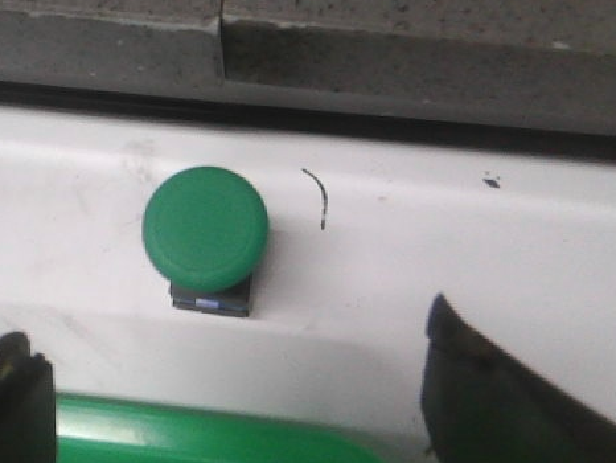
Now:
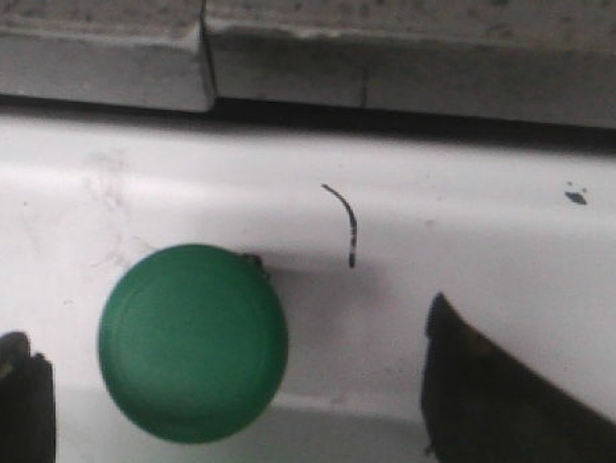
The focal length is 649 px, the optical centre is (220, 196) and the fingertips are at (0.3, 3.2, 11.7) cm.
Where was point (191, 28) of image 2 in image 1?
[213, 19]
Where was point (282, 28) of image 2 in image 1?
[269, 21]
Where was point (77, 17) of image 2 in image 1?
[143, 11]
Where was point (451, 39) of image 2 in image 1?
[372, 30]
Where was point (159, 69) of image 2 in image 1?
[190, 51]
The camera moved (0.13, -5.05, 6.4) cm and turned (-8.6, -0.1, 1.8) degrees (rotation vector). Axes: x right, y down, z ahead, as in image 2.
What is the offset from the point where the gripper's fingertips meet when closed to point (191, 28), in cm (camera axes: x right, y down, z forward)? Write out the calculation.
Match in image 1: (213, 19)
Lens distortion: small
Without the rotation = (213, 19) rotated by (8.6, 0.1, -1.8) degrees = (206, -91)
Parallax in y = -91 - 28 = -119 px
Pixels from centre = -91 - 196 = -287 px
Depth = (focal length · move down - pixels from centre · move ahead) / parallax = (649 · (-5.05) - (-287) · 6.4) / (-119) = (-3277.45 - (-1836.8)) / (-119) = -1440.65 / (-119) = 12.1 cm
Right of the camera = (x - centre x) · depth / focal length = (191 - 220) · 12.1 / 649 = -0.5 cm
Down from the camera = (y - centre y) · depth / focal length = (28 - 196) · 12.1 / 649 = -3.1 cm
Offset = (right, down, depth) - fingertips = (-0.5, -3.1, 12.1) - (0.3, 3.2, 11.7) = (-0.8, -6.3, 0.4) cm
Is that point where the fingertips would close? no
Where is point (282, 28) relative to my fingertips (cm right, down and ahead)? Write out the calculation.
Match in image 1: (269, 21)
Lens distortion: small
Without the rotation = (269, 21) rotated by (8.6, 0.1, -1.8) degrees = (265, -90)
Parallax in y = -90 - 28 = -118 px
Pixels from centre = -90 - 196 = -286 px
Depth = (focal length · move down - pixels from centre · move ahead) / parallax = (649 · (-5.05) - (-286) · 6.4) / (-118) = (-3277.45 - (-1830.4)) / (-118) = -1447.05 / (-118) = 12.3 cm
Right of the camera = (x - centre x) · depth / focal length = (282 - 220) · 12.3 / 649 = 1.2 cm
Down from the camera = (y - centre y) · depth / focal length = (28 - 196) · 12.3 / 649 = -3.2 cm
Offset = (right, down, depth) - fingertips = (1.2, -3.2, 12.3) - (0.3, 3.2, 11.7) = (0.9, -6.4, 0.6) cm
Is that point where the fingertips would close? no
